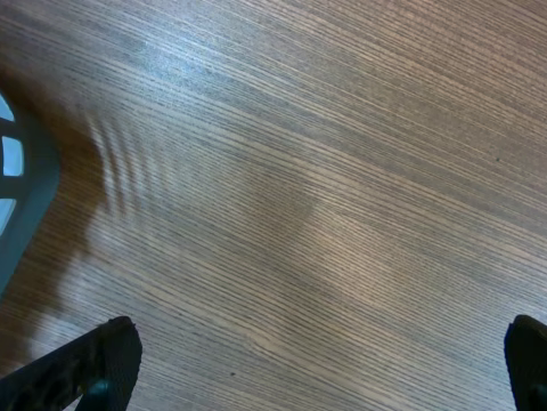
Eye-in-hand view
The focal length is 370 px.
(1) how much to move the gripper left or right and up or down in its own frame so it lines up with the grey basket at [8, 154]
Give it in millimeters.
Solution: Move 140 mm to the left and 21 mm up.
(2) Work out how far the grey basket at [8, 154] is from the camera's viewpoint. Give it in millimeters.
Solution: 163 mm or so.
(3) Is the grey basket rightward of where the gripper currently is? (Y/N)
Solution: N
